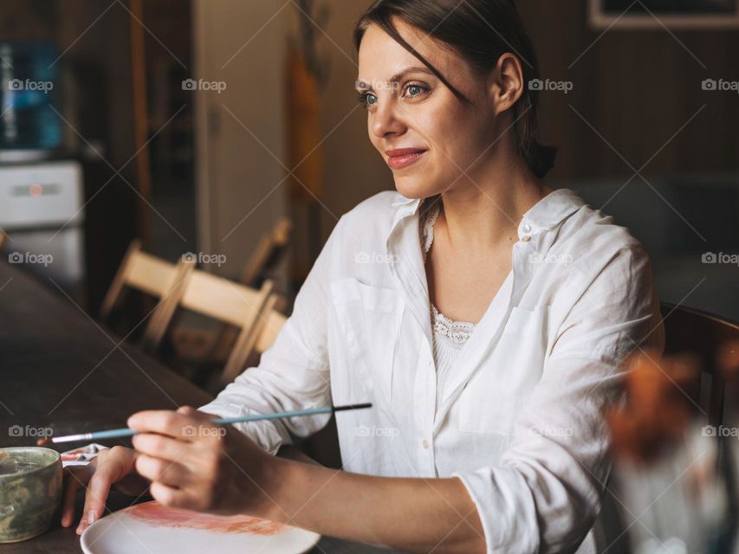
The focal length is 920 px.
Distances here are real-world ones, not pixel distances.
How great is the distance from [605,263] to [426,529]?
1.48 feet

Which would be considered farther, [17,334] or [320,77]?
[320,77]

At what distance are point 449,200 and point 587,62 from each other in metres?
3.80

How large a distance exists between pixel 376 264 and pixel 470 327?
21cm

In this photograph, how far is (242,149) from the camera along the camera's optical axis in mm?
5641

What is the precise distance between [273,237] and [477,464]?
170cm

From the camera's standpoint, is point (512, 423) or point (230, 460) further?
point (512, 423)

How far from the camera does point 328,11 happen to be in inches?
219

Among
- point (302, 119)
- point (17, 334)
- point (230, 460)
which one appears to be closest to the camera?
point (230, 460)

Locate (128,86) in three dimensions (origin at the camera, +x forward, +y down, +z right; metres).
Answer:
(5.04, -1.05, -1.32)

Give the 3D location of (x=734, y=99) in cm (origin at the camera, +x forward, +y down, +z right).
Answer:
(514, -99, 203)

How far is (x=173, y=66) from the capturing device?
5224mm

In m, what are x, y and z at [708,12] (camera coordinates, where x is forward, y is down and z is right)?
(5.01, -1.44, 1.84)

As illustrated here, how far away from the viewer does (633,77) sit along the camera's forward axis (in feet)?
16.3

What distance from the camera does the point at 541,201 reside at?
133 centimetres

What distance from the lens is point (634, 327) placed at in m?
1.14

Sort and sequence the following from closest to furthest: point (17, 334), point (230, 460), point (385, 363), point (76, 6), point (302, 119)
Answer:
point (230, 460) → point (385, 363) → point (17, 334) → point (76, 6) → point (302, 119)

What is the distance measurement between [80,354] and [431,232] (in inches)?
28.2

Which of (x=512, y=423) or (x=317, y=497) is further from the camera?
(x=512, y=423)

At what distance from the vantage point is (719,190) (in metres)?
4.10

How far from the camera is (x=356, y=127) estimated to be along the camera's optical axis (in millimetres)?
5894

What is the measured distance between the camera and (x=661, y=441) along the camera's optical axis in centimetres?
78

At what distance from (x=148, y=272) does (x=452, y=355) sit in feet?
4.25
